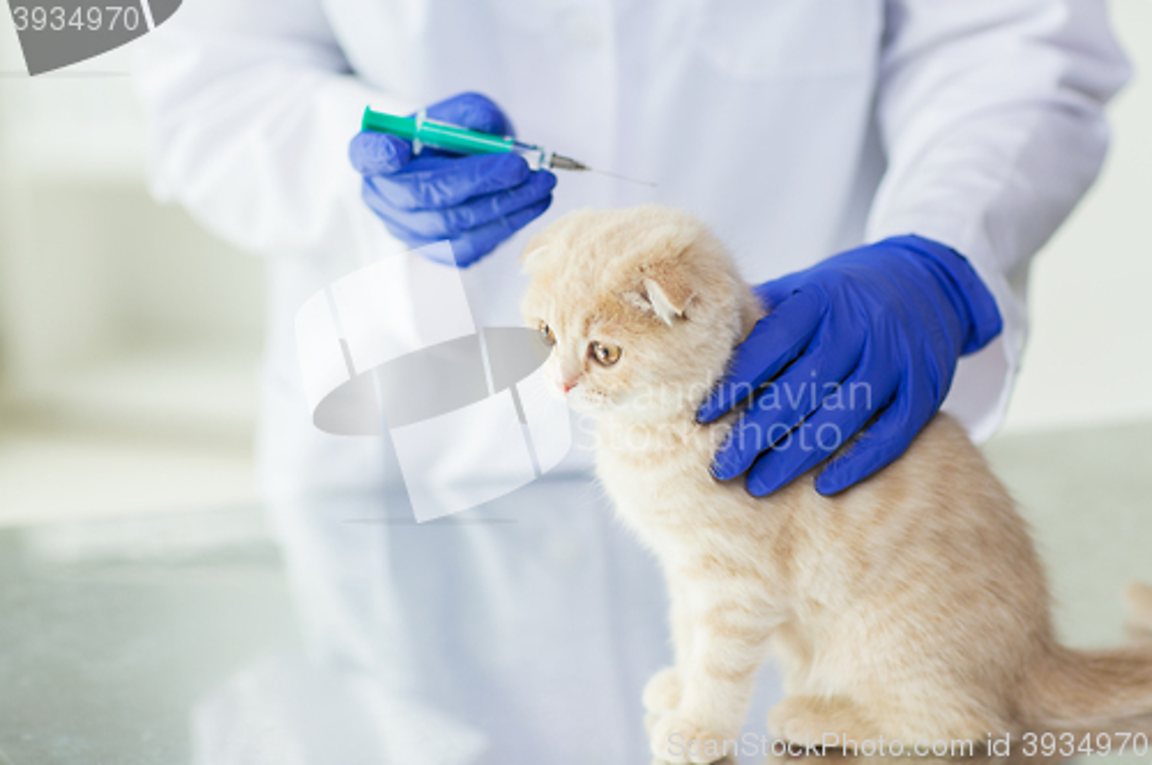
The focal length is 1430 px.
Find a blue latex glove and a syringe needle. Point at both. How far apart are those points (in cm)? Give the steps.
Blue latex glove: at (849, 362), depth ≈ 65.7 cm
Syringe needle: at (586, 169), depth ≈ 66.5 cm
Gap across the image ≈ 15.1 cm
Depth gap = 66.5 - 65.7 = 0.8 cm
Straight-line distance = √(gap across the image² + depth gap²) = √(15.1² + 0.8²) = 15.1 cm
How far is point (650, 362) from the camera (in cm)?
59.5
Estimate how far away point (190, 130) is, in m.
0.88
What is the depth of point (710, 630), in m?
0.62
